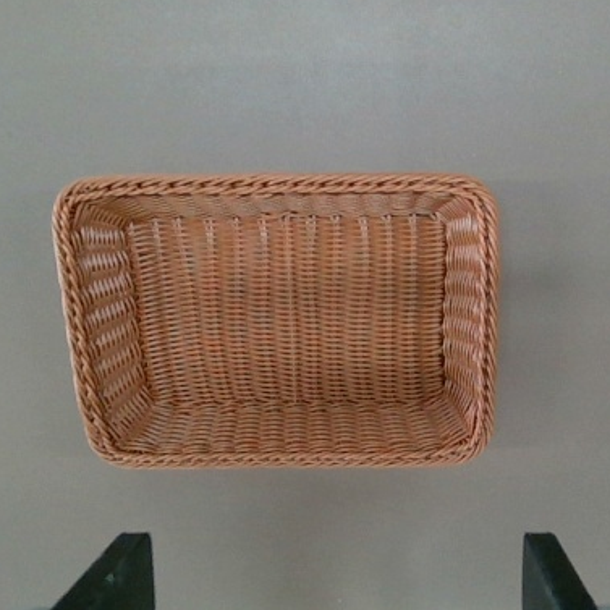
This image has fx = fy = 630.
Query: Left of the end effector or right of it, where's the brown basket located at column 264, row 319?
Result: left
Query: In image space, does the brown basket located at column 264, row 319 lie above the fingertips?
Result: yes
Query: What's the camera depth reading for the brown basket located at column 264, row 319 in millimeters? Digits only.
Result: 560
